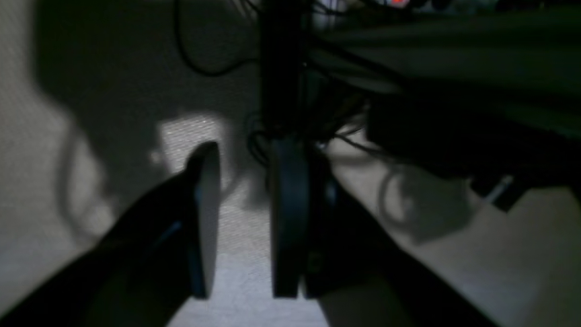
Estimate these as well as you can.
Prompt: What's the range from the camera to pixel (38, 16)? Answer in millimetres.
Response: 498 millimetres

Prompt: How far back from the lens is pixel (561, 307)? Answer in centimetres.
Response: 77.5 centimetres

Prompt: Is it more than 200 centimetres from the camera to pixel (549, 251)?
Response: no

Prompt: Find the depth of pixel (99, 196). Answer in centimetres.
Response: 57.5 centimetres

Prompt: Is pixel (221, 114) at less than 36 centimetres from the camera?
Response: no

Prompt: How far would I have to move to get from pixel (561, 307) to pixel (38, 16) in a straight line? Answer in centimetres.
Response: 107.4 centimetres

